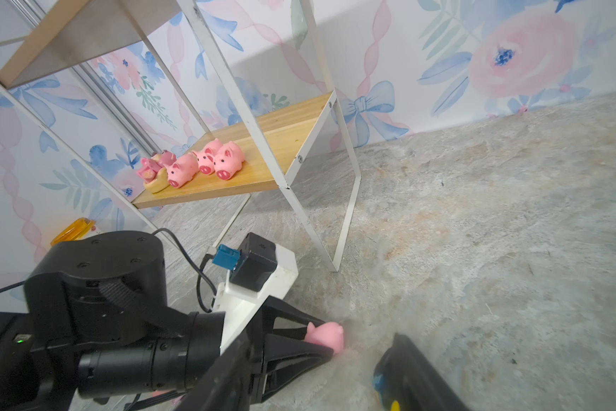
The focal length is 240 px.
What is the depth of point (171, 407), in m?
0.287
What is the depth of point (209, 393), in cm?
6.5
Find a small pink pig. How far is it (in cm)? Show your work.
Location: (327, 335)
Endpoints: (307, 326), (344, 342)
Size in the image = √((344 - 307)² + (342 - 326)²) = 40 px
Physical size ≈ 4.3 cm
Depth = focal length × physical size / size in the image = 240 × 4.3 / 40 = 25.8 cm
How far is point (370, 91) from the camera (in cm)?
49.8
